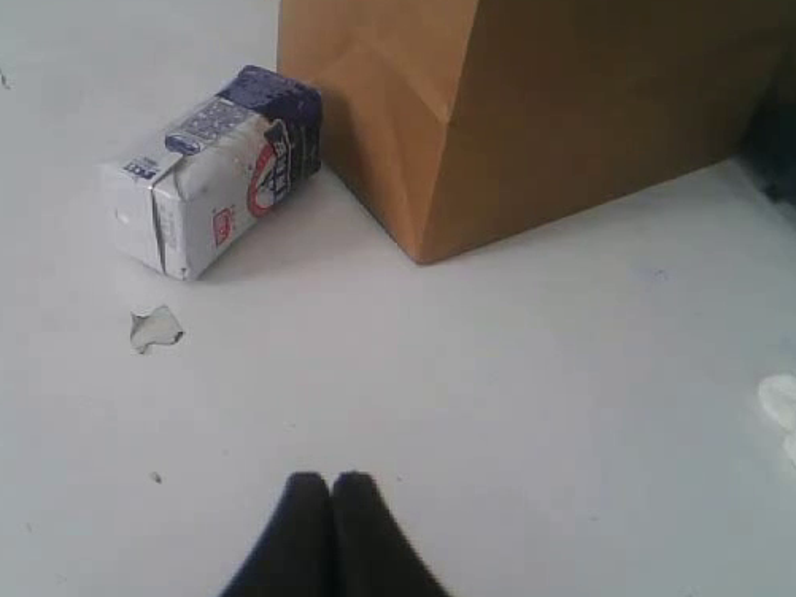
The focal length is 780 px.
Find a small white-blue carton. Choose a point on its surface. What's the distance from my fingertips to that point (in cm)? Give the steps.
Where the fingertips would meet: at (329, 530), depth ≈ 12.0 cm
Small white-blue carton: at (210, 192), depth ≈ 30.6 cm
Ahead = object depth - fingertip depth = 30.6 - 12.0 = 18.6 cm
Right of the fingertips ≈ -4.4 cm
Down from the fingertips ≈ -8.2 cm
Distance = √(ahead² + right² + down²) = √(18.6² + (-4.4)² + (-8.2)²) = 20.8 cm
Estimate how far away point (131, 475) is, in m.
0.261
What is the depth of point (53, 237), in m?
0.344
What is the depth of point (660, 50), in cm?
31.8
